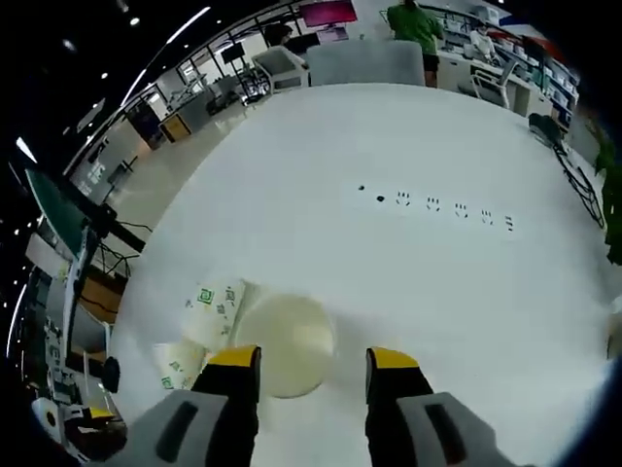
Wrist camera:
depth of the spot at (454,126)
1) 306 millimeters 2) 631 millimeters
1)
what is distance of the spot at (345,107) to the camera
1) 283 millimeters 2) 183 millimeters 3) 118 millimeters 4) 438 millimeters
4)
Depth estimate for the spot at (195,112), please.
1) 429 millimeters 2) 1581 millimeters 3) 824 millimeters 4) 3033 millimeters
4)
